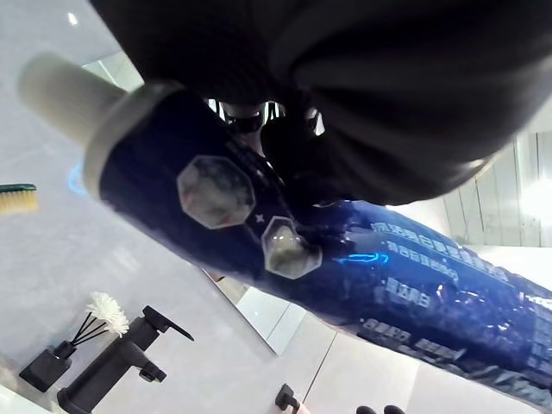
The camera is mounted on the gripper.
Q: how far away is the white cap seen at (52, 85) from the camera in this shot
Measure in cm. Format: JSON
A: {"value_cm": 6.5}
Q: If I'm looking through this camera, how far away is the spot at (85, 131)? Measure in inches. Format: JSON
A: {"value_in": 2.4}
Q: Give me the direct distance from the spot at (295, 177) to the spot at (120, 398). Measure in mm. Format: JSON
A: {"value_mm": 527}
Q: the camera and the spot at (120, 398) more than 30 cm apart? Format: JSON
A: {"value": true}
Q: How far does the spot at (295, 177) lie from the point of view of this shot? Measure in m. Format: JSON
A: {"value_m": 0.086}
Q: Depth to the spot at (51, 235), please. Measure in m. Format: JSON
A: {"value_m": 0.359}
